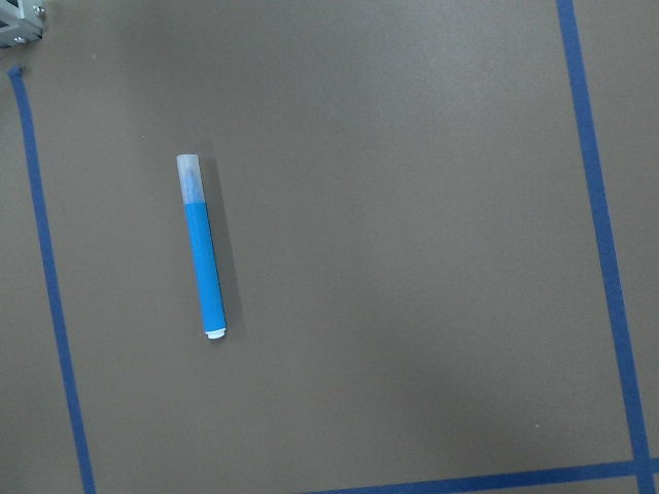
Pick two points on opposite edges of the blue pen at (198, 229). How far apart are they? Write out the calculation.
Actual size ≈ 13.3 cm
Edges: (187, 155), (216, 337)
Size in the image = √((216 - 187)² + (337 - 155)²) = 184 px
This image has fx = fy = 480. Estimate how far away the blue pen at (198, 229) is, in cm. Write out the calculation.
Depth = focal length × actual size / size in the image = 480 × 13.3 / 184 = 34.7 cm
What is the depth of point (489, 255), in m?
0.319
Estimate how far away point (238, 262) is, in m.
0.346
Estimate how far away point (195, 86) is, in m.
0.350
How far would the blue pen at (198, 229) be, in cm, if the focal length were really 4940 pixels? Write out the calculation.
Depth = focal length × actual size / size in the image = 4940 × 13.3 / 184 = 357.1 cm
